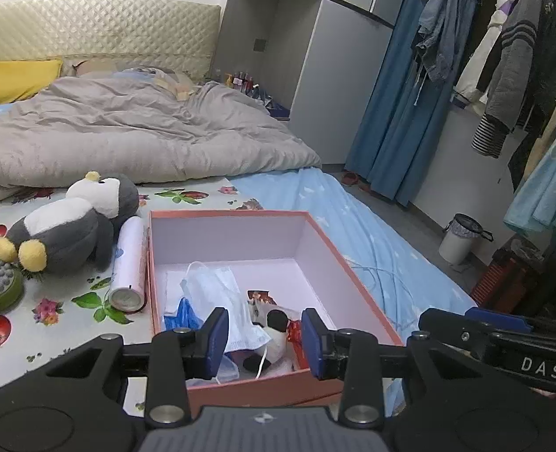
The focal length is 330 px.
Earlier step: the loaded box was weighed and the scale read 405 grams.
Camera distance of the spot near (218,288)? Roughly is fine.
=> Approximately 49 cm.
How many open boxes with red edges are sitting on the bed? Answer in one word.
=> One
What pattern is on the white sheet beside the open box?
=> It has a print of flowers and green leaves with small reddish marks.
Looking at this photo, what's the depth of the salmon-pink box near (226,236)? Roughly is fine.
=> It's roughly 62 cm from the lens.
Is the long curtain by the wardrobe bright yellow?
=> No, the curtain is blue.
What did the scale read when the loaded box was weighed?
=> The scale read 405 grams.
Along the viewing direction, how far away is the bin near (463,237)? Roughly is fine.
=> 192 cm from the camera.
